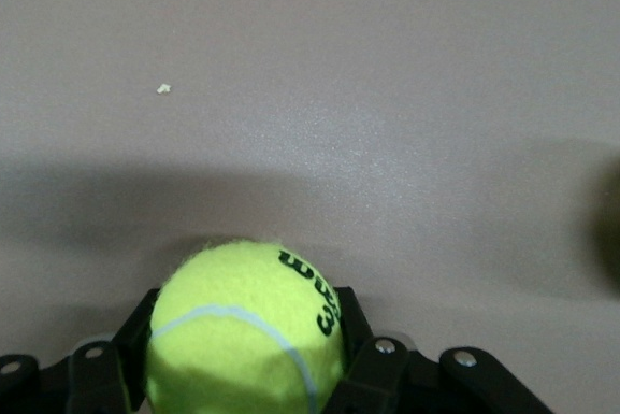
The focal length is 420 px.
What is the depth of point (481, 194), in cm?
17.5
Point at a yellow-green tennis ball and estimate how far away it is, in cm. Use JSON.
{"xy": [246, 339], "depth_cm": 11.3}
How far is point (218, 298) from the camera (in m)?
0.120
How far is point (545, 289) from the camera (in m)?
0.173
